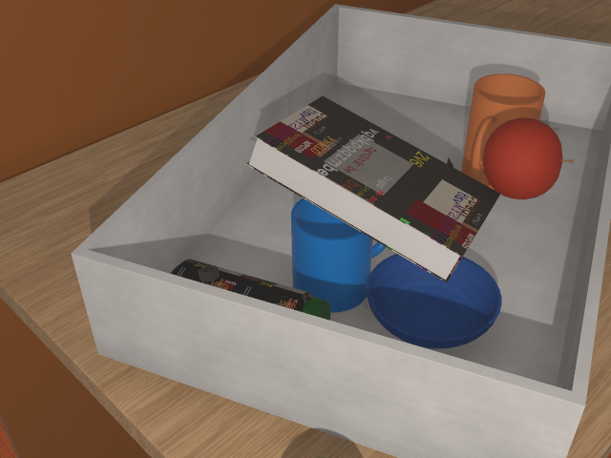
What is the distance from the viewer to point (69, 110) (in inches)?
36.59

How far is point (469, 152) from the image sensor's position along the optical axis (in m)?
0.848

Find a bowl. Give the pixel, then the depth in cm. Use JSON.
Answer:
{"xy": [433, 302], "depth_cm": 68.5}

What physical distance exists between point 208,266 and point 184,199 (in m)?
0.110

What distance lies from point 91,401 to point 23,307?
0.555 meters

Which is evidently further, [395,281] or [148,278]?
[395,281]

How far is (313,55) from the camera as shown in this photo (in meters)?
0.956

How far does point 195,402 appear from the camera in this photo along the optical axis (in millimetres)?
606

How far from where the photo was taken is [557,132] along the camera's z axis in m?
0.955

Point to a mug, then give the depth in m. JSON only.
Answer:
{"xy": [329, 259], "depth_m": 0.640}

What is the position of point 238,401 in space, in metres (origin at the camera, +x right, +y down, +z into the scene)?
(-0.057, 0.147, 0.605)

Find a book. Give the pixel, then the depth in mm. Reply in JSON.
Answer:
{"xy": [376, 183], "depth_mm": 639}

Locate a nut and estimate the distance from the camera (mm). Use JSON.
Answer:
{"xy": [208, 273], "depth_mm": 618}

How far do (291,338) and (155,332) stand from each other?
13.3 cm

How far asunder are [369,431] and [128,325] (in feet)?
0.723

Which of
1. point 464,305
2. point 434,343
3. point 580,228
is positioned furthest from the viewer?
point 580,228

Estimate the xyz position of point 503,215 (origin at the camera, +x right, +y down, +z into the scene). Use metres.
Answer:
(0.225, -0.016, 0.809)

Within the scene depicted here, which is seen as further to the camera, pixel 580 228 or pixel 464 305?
pixel 580 228

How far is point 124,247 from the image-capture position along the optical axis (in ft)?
2.074

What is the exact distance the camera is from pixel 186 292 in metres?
0.547

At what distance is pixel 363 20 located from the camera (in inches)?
39.38
